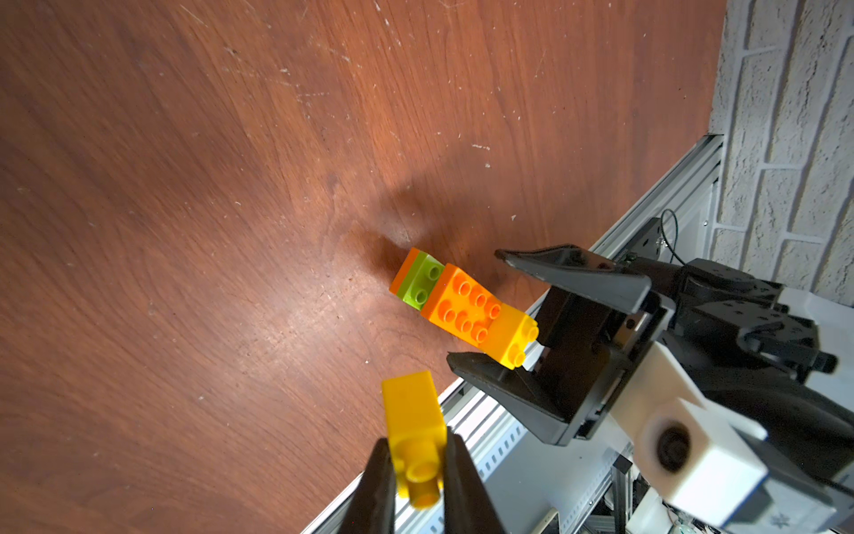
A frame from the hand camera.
Operator: Between the small yellow brick and the carrot, which is at greater depth?
Robot: carrot
